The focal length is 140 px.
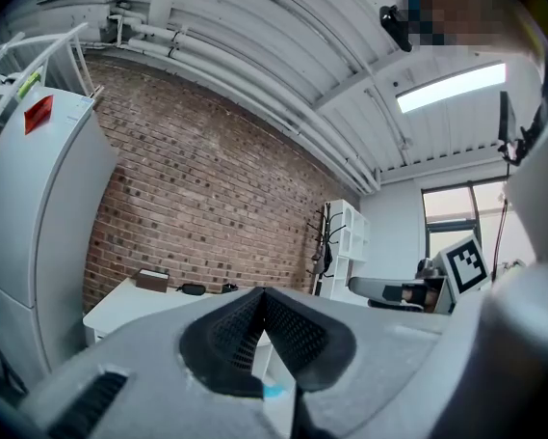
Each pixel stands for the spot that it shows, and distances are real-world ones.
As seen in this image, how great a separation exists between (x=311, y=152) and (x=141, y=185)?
1.97 m

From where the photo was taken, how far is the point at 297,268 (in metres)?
1.58

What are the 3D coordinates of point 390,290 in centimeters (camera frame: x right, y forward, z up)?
(15.1, 15.1, -9.1)

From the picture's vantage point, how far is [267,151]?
4.715 ft

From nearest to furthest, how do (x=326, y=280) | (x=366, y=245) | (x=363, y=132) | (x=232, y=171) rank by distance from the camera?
(x=232, y=171), (x=326, y=280), (x=363, y=132), (x=366, y=245)

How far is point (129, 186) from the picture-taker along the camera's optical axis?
28.02 inches

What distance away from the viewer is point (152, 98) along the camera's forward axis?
759mm

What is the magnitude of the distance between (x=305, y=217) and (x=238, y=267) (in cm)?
96.7

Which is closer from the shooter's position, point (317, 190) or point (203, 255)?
point (203, 255)

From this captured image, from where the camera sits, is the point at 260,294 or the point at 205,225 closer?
the point at 260,294

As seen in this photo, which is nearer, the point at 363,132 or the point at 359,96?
the point at 359,96

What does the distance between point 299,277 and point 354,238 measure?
3.116ft

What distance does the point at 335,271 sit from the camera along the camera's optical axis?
1.47m

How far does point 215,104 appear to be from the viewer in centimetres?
110.8

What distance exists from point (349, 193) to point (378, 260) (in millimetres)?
1260

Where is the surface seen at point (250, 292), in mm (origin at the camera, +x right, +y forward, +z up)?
(-16, 99, -54)

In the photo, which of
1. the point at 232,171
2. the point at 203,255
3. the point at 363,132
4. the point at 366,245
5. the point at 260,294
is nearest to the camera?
the point at 260,294

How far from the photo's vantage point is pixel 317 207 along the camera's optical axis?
6.110ft

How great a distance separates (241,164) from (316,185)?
3.525 ft

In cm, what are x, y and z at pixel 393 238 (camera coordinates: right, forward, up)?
(195.3, 203.1, -31.8)

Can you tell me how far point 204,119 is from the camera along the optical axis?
1.05 m

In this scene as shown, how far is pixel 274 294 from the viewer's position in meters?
0.10

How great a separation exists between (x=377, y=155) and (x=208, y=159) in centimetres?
259.3
